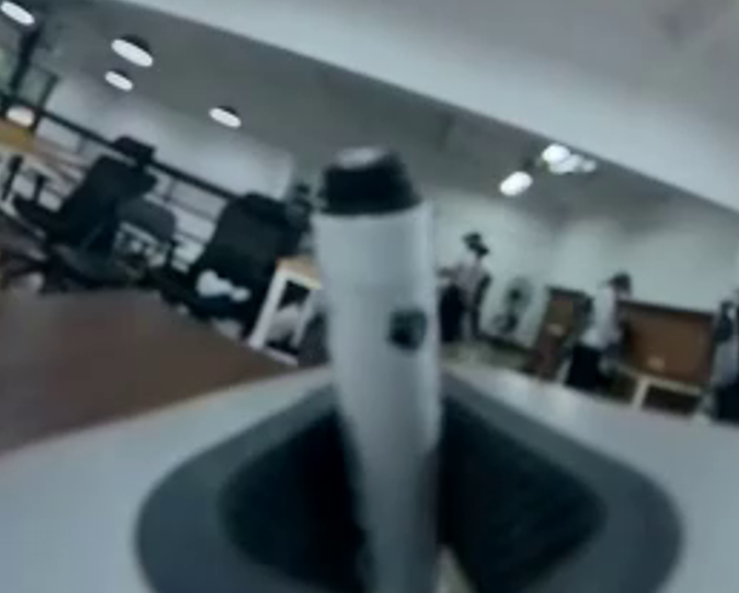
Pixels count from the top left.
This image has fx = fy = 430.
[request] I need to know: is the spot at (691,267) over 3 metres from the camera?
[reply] Yes.
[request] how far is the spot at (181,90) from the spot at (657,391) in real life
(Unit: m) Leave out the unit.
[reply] 5.954
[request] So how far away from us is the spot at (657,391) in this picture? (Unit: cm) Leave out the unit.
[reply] 367.9
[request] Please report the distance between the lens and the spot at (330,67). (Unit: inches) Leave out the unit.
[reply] 103.4
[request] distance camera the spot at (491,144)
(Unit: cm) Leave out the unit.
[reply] 437.2
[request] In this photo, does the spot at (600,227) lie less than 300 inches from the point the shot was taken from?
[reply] Yes.
